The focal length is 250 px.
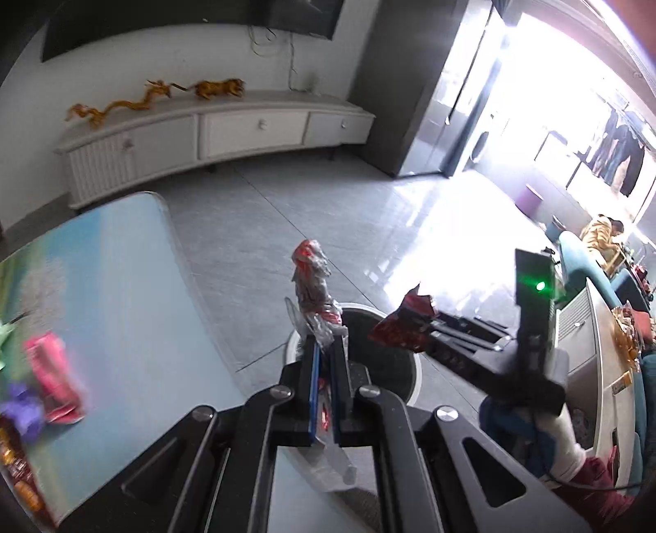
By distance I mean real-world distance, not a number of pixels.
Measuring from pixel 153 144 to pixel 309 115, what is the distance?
827mm

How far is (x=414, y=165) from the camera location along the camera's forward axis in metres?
1.677

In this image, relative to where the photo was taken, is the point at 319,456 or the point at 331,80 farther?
the point at 331,80

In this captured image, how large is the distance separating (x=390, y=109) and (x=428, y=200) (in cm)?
69.8

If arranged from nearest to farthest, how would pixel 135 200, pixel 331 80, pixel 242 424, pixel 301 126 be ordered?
pixel 242 424 < pixel 135 200 < pixel 301 126 < pixel 331 80

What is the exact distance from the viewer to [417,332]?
8.34 inches

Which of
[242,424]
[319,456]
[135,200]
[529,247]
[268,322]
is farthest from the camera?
[529,247]

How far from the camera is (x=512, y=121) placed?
228.5 cm

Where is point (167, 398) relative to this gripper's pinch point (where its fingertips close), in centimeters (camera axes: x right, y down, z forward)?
(-11.2, 5.3, 0.8)

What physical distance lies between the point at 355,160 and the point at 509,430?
6.016 ft

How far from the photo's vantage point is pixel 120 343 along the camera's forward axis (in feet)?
0.489

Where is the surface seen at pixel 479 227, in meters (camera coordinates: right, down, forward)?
(1.168, -0.371, 1.617)

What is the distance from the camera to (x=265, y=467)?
4.8cm

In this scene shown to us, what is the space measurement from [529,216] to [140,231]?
152.72 inches

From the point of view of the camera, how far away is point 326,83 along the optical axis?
1.359m

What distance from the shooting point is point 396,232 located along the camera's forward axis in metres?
1.206

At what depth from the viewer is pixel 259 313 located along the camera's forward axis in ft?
2.385

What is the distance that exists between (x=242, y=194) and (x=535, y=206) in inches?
138.45

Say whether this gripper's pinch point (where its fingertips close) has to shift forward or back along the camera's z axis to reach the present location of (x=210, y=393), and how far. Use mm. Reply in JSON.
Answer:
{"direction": "forward", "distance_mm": 22}

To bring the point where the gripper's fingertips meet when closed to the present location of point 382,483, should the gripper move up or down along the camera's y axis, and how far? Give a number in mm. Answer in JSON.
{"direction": "down", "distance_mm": 16}

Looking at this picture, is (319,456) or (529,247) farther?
(529,247)

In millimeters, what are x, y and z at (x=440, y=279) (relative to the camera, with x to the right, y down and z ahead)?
(525, 15, 1061)

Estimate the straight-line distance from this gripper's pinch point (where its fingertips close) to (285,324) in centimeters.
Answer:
61.4

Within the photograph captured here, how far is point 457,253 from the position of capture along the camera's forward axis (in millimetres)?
1260

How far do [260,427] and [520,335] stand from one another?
16.5 centimetres

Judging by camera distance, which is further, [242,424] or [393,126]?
[393,126]

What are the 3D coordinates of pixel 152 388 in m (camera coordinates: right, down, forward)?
(-0.125, 0.082, 0.139)
